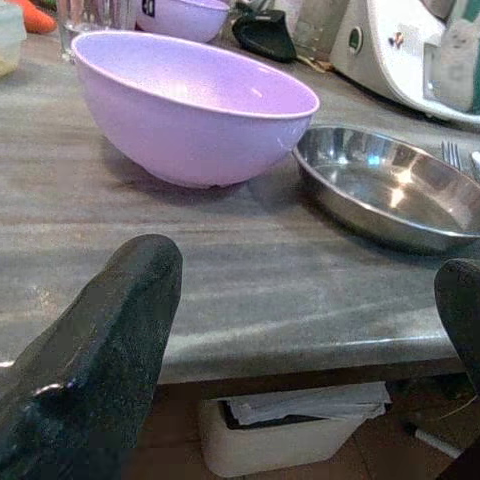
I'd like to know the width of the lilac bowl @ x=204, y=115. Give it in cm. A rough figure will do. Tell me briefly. 11 centimetres, roughly.
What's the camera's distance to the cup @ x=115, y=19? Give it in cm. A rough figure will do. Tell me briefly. The camera is 37 centimetres from the cup @ x=115, y=19.
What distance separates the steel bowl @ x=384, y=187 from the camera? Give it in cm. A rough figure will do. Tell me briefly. The depth is 31 centimetres.
